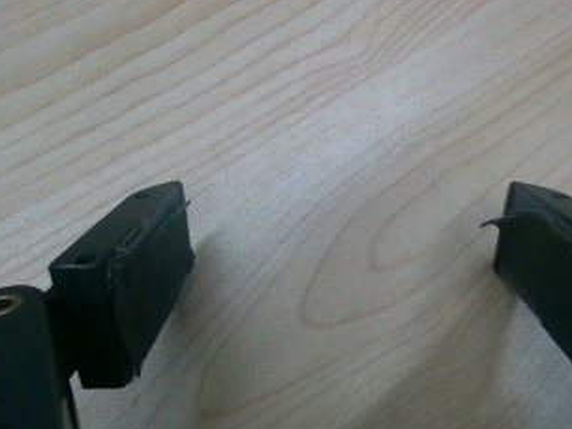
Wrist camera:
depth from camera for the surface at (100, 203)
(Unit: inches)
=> 4.5 inches
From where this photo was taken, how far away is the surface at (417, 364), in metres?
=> 0.091 metres
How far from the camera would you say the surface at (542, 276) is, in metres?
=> 0.073 metres
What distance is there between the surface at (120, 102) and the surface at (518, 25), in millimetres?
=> 134 millimetres
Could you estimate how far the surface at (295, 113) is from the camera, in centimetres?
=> 12.3 centimetres
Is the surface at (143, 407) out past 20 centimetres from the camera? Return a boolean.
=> false
